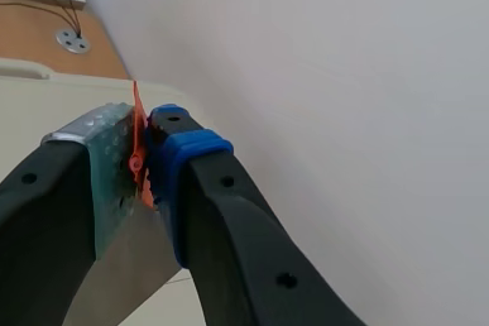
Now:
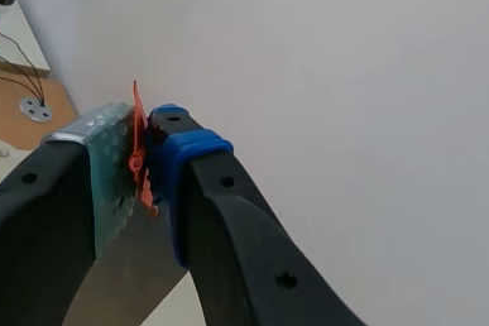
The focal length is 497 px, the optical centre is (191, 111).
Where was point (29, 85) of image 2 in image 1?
[65, 16]
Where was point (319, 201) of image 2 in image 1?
[367, 130]
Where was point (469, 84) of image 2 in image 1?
out of view
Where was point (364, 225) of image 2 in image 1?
[416, 155]
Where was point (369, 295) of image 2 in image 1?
[418, 225]
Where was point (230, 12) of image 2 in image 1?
out of view
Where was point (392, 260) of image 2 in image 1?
[444, 191]
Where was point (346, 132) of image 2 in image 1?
[400, 56]
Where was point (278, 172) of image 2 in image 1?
[324, 100]
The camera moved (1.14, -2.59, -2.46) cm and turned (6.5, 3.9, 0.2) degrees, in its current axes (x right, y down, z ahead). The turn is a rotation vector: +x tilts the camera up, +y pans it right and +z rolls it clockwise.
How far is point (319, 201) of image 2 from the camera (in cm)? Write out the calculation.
Same point in image 1: (367, 130)
Lens distortion: small
Corrected for the turn = (367, 130) rotated by (-6.5, -3.9, -0.2) degrees = (332, 185)
Disparity in y = 185 - 201 = -16 px
Pixels from centre = 185 - 111 = 74 px
Depth = (focal length × move down - pixels from centre × move ahead) / disparity = (497 × (-2.59) - 74 × (-2.46)) / (-16) = (-1287.23 - (-182.04)) / (-16) = -1105.19 / (-16) = 69.1 cm
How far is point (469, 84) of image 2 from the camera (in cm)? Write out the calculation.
Same point in image 1: out of view, so can't triangulate
Estimated depth ≈ 56.5 cm
